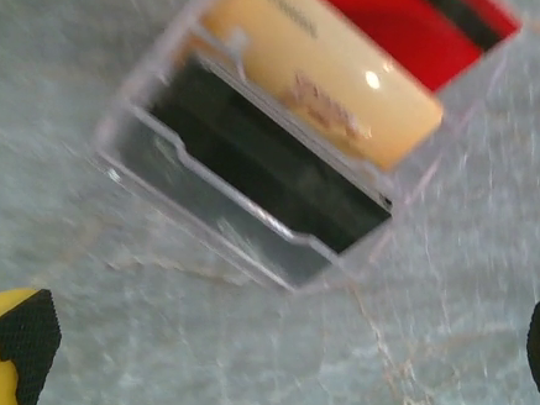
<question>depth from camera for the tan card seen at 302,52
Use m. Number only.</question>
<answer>0.171</answer>
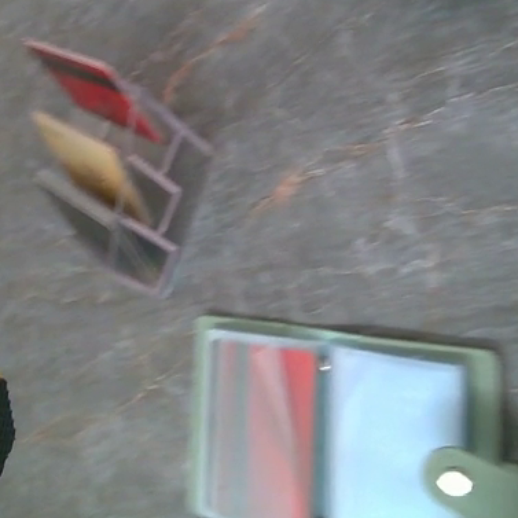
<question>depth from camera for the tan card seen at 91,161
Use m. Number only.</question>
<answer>0.305</answer>
